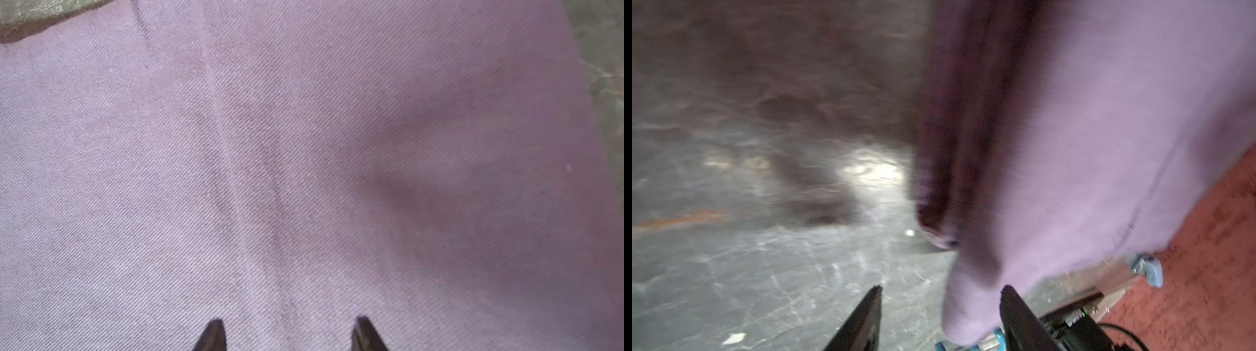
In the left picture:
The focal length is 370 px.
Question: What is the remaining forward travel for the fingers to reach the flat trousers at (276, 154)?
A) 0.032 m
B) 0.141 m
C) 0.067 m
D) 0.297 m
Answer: C

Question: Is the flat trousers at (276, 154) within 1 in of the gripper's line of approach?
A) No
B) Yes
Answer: B

